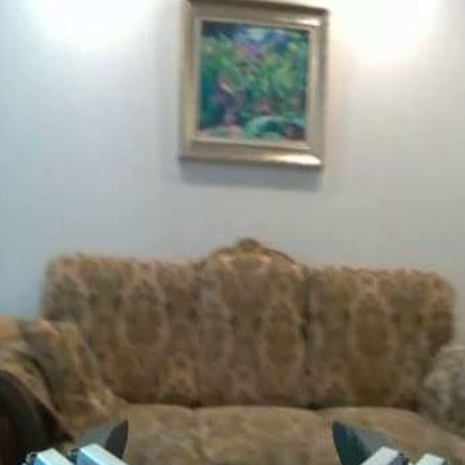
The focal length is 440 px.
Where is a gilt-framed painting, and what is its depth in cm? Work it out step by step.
Pixel: (254, 81)
Edge pixels: (182, 78), (325, 83)
Span in pixels = √((325 − 182)² + (83 − 78)²) = 143 px
True span ≈ 78.4 cm
Depth = focal length × true span / span in pixels = 440 × 78.4 / 143 = 241.2 cm
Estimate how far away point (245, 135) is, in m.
2.386
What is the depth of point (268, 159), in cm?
238.9
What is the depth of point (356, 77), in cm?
240.7
